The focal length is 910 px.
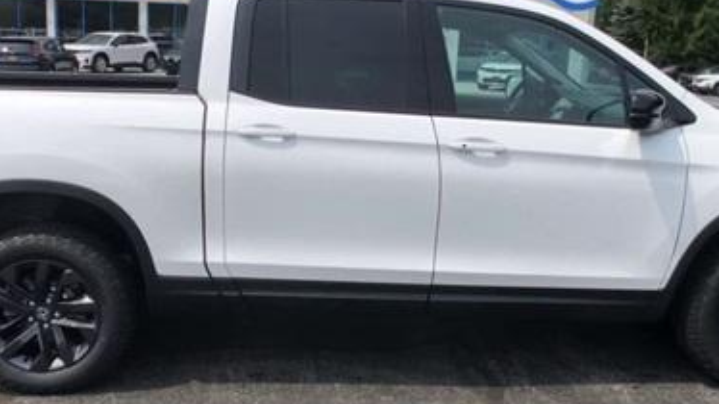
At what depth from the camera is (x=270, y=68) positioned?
159 inches

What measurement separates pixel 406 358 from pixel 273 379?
2.45ft

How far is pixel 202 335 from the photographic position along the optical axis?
198 inches

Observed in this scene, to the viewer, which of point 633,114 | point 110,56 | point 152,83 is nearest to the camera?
point 633,114

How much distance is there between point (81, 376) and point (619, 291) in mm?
2504

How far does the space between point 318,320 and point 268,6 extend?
1.46 meters

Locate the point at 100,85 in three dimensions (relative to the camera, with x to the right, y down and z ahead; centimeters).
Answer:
(-132, -60, 464)

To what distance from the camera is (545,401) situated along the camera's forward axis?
4.24m

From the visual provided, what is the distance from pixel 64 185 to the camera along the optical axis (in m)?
3.93

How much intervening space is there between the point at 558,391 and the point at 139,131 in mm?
2302

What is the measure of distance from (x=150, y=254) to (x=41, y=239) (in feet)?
1.61

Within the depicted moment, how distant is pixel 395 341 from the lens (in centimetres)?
497

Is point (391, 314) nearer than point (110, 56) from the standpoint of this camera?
Yes

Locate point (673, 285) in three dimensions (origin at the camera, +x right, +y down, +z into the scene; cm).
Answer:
(147, 39, 424)

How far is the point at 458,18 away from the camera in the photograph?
417 centimetres

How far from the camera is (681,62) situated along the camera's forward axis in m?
49.5

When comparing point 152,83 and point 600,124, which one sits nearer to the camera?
point 600,124

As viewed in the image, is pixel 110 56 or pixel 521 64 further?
pixel 110 56

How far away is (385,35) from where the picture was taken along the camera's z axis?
4102 mm

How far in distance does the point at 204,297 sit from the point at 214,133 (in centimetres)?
74

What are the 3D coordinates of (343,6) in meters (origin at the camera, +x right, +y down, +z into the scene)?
(-0.07, -0.89, 4.13)

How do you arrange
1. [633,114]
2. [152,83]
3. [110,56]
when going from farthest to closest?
[110,56] → [152,83] → [633,114]

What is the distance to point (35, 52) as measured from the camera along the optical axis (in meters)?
31.2
